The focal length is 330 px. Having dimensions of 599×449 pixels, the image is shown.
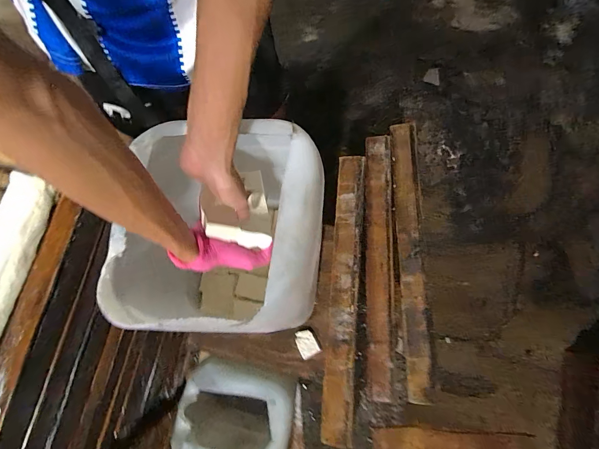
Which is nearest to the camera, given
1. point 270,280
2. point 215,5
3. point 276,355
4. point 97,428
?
point 215,5

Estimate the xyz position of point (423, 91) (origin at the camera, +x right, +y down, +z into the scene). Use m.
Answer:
(0.506, -0.541, 1.345)

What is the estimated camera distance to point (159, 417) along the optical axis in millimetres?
874

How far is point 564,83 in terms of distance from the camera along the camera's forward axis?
4.146ft

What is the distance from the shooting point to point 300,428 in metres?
1.082

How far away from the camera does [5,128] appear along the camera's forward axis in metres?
0.225

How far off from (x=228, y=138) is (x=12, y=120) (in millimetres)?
180

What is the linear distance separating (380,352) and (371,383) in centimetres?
6.0

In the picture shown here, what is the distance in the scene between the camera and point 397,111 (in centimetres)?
133.3

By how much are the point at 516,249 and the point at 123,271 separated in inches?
50.03

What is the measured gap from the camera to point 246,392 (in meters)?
0.746

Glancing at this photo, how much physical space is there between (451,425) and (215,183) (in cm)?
119.2

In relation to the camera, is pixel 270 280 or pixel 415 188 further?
pixel 415 188

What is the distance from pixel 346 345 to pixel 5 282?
516mm

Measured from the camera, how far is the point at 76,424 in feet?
1.738

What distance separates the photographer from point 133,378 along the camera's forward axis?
27.43 inches

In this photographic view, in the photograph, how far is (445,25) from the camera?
4.606 feet

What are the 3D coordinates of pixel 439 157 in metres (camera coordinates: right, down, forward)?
(0.526, -0.251, 1.236)

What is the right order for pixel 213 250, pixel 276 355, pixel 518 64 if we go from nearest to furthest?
pixel 213 250 < pixel 276 355 < pixel 518 64

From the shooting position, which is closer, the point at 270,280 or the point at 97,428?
the point at 270,280

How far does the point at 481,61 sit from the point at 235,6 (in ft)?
4.534

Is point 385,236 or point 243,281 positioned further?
point 243,281

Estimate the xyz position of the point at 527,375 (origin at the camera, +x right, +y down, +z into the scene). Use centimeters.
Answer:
(77.4, 51.3, 110.7)
